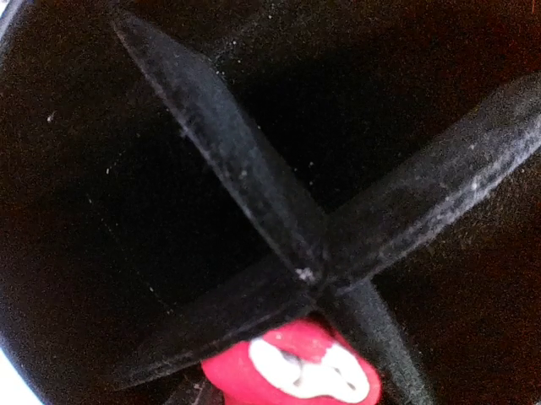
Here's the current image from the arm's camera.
Input: Work out how far the spot at pixel [91, 49] is from the camera's viewpoint. Reply in plain English.
Output: It's roughly 5.3 cm from the lens.
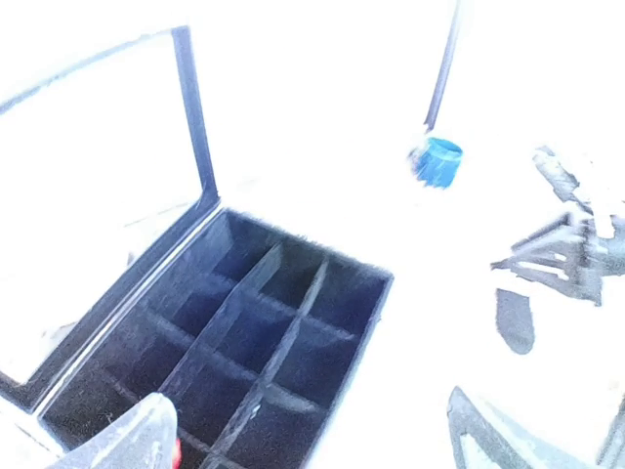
Input: Work out how far the spot at pixel [417, 434] is from the camera's viewpoint. Reply in plain English.
Output: It's roughly 31.2 cm from the lens.
